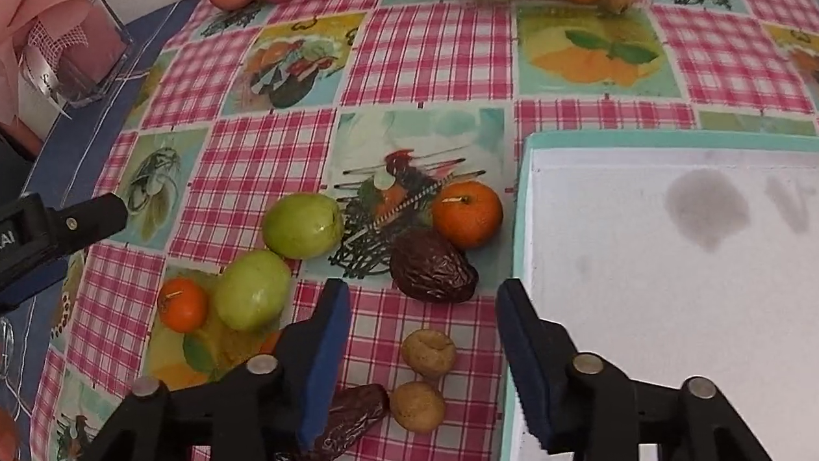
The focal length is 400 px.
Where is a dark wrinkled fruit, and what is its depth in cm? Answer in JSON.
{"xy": [430, 269], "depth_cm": 17.9}
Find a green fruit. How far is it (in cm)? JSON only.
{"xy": [304, 222], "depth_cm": 20.2}
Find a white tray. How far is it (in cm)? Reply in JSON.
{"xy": [755, 263], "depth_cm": 15.9}
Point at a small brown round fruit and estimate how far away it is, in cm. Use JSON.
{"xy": [415, 404], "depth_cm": 15.6}
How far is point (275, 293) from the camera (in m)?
0.197
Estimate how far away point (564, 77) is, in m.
0.241
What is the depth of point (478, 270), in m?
0.203
